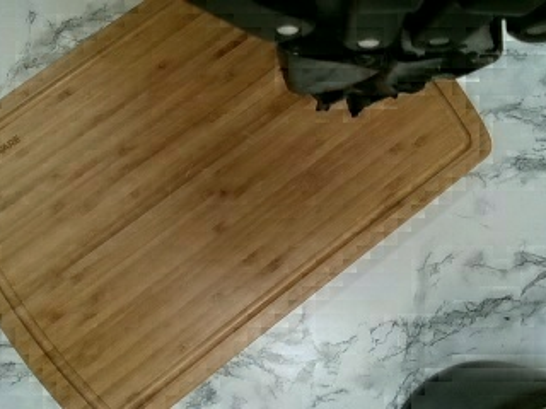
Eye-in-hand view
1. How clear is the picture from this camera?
It is a bit soft and blocky, but the main things are still easy to make out.
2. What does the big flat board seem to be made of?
Wood, possibly bamboo
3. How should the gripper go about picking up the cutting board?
Grip it firmly by an edge and keep it level, since it is wide and could tip.
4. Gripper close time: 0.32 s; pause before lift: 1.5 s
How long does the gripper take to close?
0.32 s
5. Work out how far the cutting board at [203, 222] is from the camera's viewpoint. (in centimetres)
Somewhere near 43 centimeters.
